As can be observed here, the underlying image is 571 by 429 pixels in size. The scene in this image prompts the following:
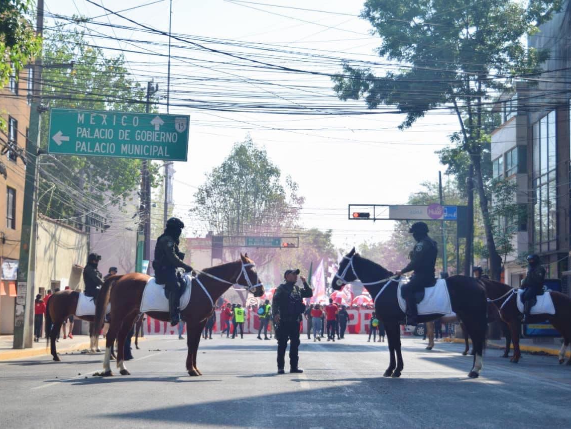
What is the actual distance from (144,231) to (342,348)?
20992 millimetres

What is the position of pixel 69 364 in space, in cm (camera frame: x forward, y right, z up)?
(1786, -483, -334)

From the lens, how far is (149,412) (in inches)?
366

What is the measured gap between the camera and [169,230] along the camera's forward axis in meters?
14.8

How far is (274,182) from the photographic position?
7783 cm

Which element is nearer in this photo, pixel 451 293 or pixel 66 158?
pixel 451 293

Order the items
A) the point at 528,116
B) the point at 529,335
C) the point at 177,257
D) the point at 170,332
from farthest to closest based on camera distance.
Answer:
1. the point at 170,332
2. the point at 528,116
3. the point at 529,335
4. the point at 177,257

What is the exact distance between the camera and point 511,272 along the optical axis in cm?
4692

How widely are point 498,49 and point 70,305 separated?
2556 cm

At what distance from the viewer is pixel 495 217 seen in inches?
1741

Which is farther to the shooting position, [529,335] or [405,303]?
[529,335]

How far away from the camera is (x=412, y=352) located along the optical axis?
2483 cm

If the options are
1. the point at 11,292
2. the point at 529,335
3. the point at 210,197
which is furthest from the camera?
the point at 210,197

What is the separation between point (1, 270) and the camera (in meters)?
35.7

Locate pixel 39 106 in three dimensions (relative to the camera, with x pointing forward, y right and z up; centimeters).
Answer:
(2465, -756, 331)

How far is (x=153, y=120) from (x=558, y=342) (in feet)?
64.2

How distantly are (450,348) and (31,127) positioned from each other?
16469 mm

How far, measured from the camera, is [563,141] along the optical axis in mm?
36836

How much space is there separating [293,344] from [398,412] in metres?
6.10

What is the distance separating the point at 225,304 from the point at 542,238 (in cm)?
1808

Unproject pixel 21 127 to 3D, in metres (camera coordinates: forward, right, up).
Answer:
(38.04, -12.53, 4.13)

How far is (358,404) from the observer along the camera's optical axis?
10036mm

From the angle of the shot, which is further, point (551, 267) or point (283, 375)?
point (551, 267)
